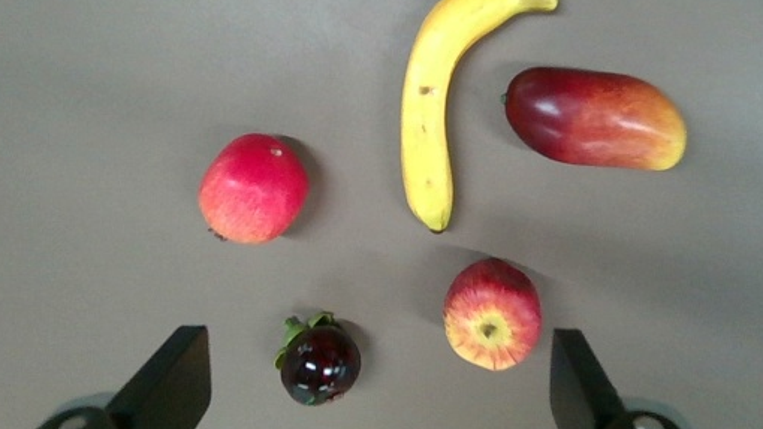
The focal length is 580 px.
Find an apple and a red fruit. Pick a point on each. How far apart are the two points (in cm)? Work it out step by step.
Apple: at (492, 313), depth ≈ 38.9 cm
Red fruit: at (255, 187), depth ≈ 40.5 cm
Offset in the image plane ≈ 18.4 cm
Depth offset = 40.5 - 38.9 = 1.6 cm
Straight-line distance = sqrt(offset in the image plane^2 + depth offset^2) = sqrt(18.4^2 + 1.6^2) = 18.5 cm
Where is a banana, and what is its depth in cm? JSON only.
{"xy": [434, 96], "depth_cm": 40.5}
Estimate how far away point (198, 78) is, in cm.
46.7
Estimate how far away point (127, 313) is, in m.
0.505
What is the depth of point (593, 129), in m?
0.374
